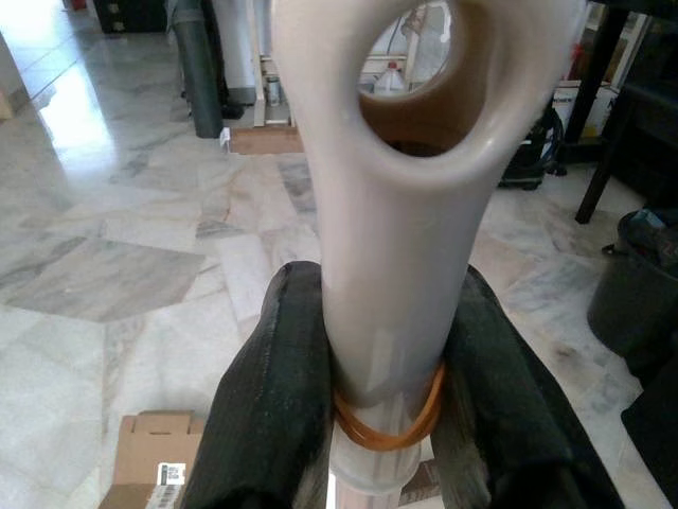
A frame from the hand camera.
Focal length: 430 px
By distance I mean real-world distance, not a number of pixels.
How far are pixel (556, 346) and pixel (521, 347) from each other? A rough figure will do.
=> roughly 43 in
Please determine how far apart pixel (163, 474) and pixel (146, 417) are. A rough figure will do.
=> My estimate is 4 in.
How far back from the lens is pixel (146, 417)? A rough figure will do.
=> I'd estimate 32 in.
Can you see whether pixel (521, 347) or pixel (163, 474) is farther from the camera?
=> Looks like pixel (163, 474).
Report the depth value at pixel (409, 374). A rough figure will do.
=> Close to 3 in.
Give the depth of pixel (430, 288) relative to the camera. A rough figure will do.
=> Roughly 2 in.
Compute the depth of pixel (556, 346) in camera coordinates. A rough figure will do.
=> Roughly 41 in from the viewpoint.
